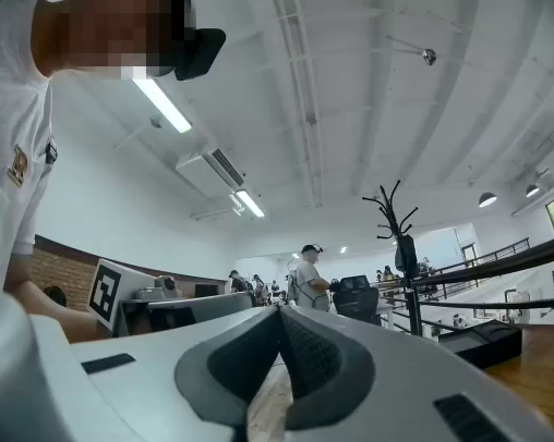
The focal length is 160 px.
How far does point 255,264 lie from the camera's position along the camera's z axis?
20.188 ft

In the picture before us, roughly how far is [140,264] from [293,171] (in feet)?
13.561

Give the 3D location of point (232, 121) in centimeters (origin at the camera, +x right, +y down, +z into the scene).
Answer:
(-81.6, -185.2, 272.3)

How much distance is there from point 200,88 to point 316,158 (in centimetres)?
271.9

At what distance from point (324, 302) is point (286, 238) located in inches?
141.86

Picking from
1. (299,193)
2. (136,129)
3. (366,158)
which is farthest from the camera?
(299,193)

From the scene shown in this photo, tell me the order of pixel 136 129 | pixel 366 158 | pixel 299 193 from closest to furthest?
pixel 136 129, pixel 366 158, pixel 299 193

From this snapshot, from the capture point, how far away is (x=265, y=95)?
7.679ft

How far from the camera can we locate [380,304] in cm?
198.2

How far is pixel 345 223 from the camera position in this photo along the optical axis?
536.1cm

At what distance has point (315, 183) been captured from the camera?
4402 mm

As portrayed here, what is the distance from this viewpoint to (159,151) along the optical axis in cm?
277.9

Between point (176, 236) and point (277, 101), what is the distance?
3781 mm

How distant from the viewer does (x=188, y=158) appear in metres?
2.652

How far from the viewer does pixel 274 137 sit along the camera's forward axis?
10.361ft

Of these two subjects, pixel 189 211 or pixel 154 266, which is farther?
pixel 189 211

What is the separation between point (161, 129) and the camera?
2370 mm

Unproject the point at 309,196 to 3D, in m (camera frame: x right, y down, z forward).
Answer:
(0.979, -0.748, 4.914)

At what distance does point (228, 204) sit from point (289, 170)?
1884 millimetres

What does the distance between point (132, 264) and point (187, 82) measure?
3440mm

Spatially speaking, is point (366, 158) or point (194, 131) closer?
point (194, 131)

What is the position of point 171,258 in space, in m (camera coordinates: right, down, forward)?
(-2.567, 0.915, 3.554)

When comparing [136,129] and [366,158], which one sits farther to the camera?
[366,158]
